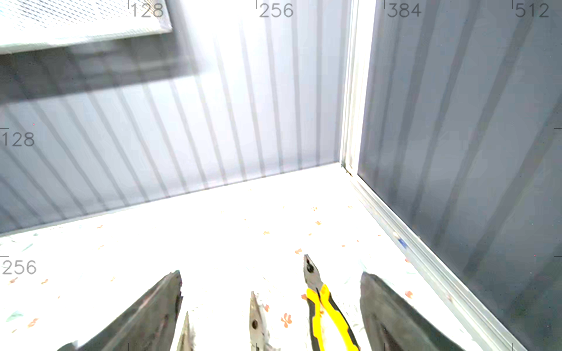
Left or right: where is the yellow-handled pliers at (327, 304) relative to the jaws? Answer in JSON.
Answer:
{"answer": "right"}
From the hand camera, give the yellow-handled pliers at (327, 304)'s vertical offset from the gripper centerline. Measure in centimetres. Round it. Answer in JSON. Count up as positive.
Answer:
{"up_cm": -18}
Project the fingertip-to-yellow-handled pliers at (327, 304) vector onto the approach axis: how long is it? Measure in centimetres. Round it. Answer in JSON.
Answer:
{"answer_cm": 10}
